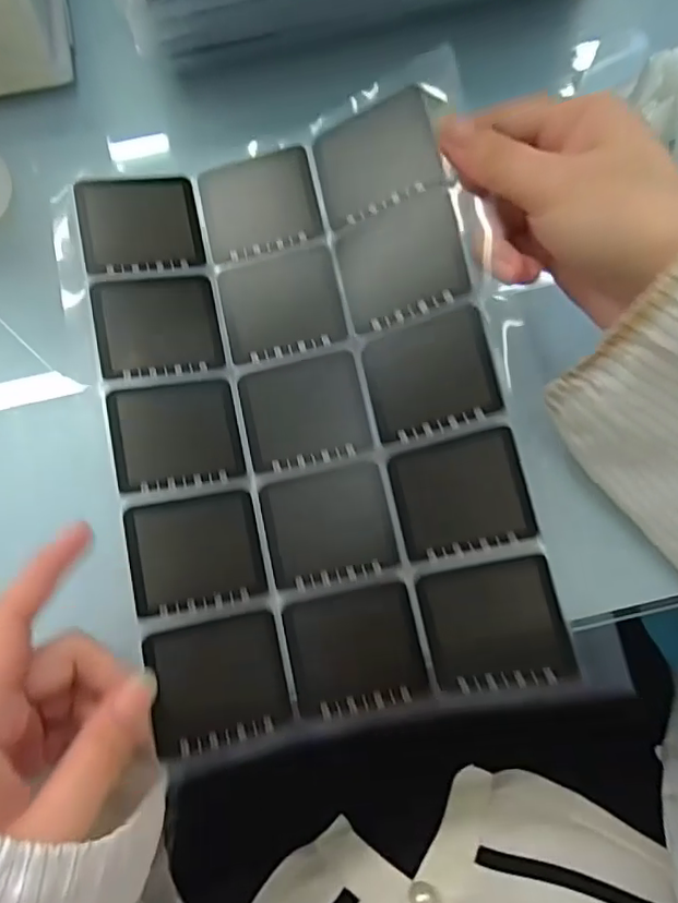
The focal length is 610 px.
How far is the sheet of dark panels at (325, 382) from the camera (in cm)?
26.9
